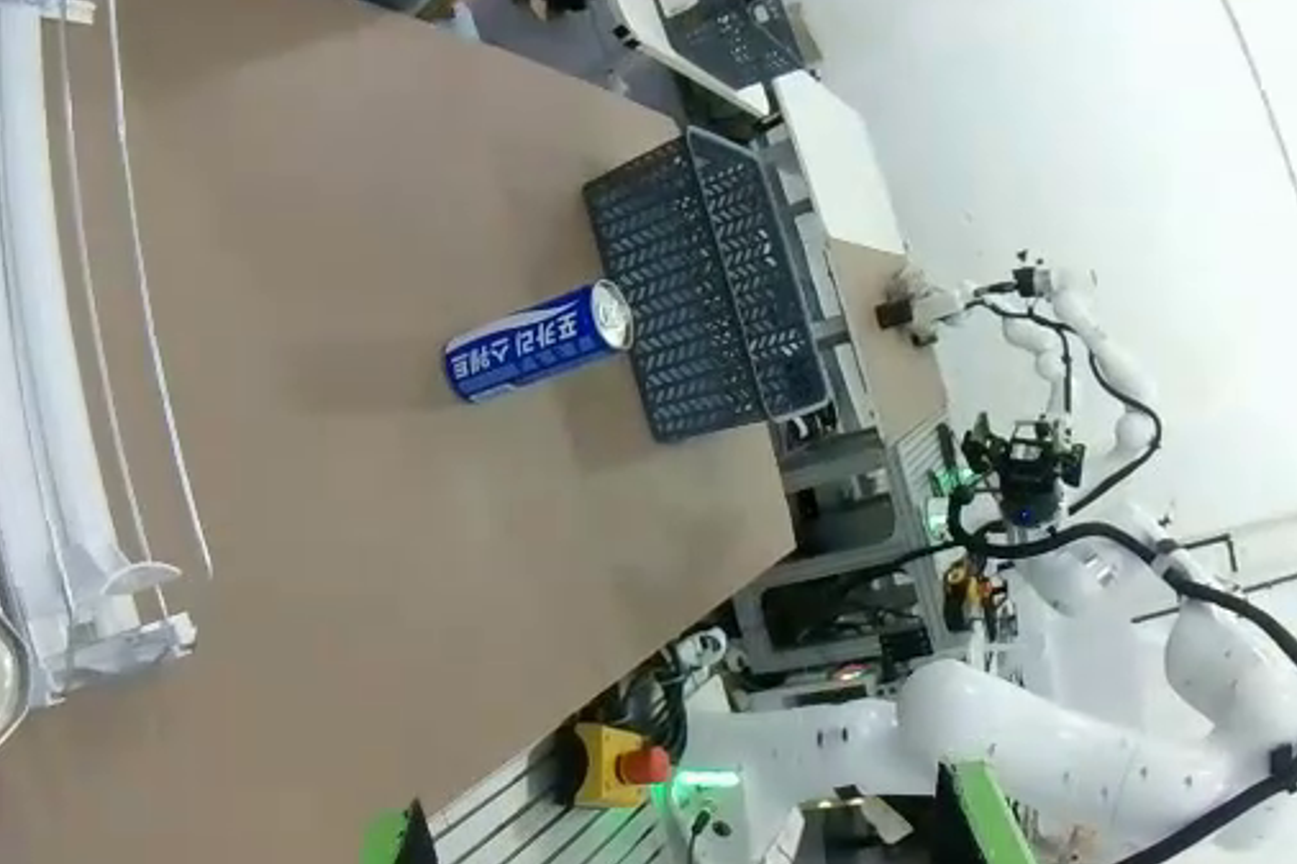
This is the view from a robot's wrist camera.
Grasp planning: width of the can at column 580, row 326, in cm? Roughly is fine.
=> About 5 centimeters.
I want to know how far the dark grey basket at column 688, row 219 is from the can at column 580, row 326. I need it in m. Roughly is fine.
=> My estimate is 0.27 meters.
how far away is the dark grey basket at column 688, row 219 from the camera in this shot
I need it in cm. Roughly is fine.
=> Looks like 83 centimeters.
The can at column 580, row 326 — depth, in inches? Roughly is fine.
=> Close to 24 inches.
